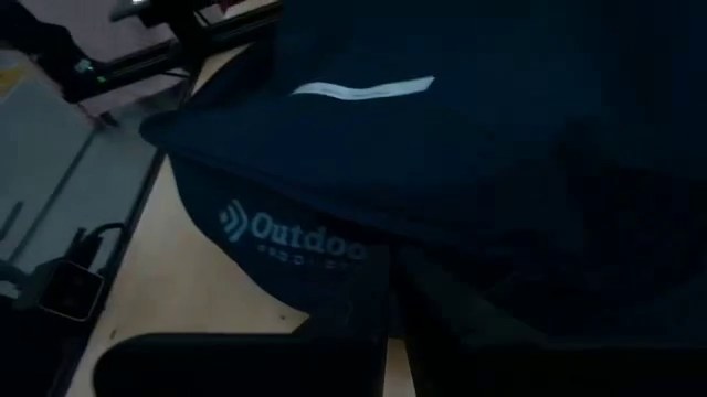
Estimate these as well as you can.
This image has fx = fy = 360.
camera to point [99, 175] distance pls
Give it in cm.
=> 203.1 cm
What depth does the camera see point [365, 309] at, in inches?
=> 2.6 in
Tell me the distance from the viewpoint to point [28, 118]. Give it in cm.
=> 282.8 cm
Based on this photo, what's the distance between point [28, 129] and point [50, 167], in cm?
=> 76.5 cm
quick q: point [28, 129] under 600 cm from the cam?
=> yep
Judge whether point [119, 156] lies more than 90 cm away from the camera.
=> yep
